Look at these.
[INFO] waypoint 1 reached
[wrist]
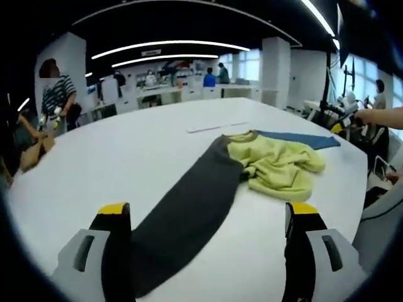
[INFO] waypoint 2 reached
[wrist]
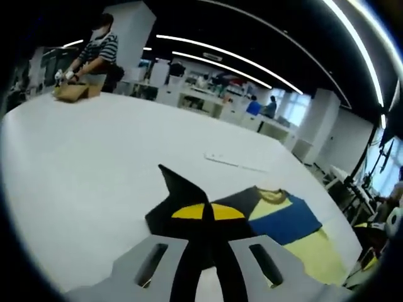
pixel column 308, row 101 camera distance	341.1 centimetres
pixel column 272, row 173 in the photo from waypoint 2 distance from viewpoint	51.0 centimetres
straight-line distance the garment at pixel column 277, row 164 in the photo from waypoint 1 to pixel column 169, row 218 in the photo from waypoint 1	23.5 centimetres
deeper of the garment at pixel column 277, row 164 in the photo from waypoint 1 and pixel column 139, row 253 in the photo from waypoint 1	The garment at pixel column 277, row 164 in the photo from waypoint 1
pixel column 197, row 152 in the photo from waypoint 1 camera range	36.8 centimetres
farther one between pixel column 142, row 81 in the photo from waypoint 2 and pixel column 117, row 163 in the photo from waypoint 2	Pixel column 142, row 81 in the photo from waypoint 2
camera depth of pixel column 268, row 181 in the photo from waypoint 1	22.9 centimetres
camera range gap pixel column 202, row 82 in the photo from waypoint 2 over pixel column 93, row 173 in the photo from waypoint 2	466.7 centimetres
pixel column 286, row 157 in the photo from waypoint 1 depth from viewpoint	29.5 centimetres
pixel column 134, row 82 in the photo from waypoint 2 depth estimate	200.3 centimetres
